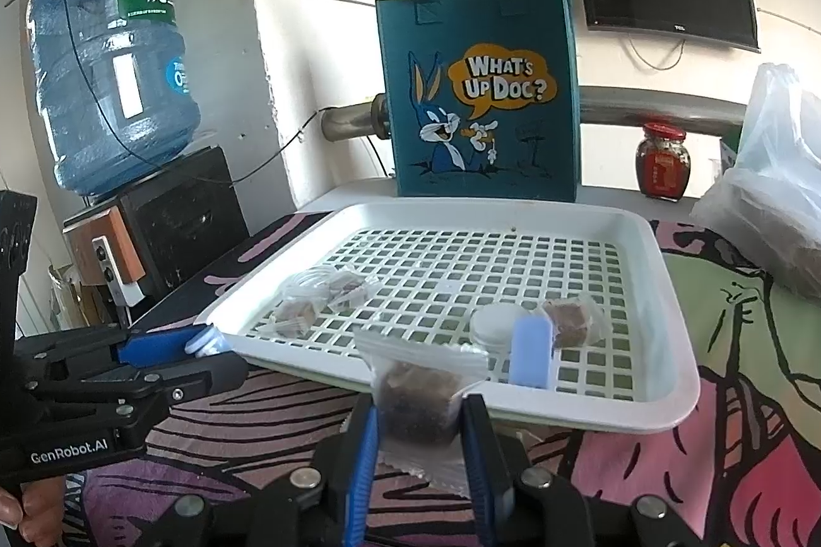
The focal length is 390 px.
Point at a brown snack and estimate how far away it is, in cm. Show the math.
Location: (413, 397)
Edge pixels: (374, 396), (450, 410)
Size in pixels = sqrt((450 - 374)**2 + (410 - 396)**2) = 77 px
Physical size ~ 2.4 cm
Depth = focal length * physical size / size in pixels = 390 * 2.4 / 77 = 12.2 cm
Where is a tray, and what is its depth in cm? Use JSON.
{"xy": [444, 257], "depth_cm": 33.6}
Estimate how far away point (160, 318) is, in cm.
33.4
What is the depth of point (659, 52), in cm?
106.0
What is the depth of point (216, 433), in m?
0.206
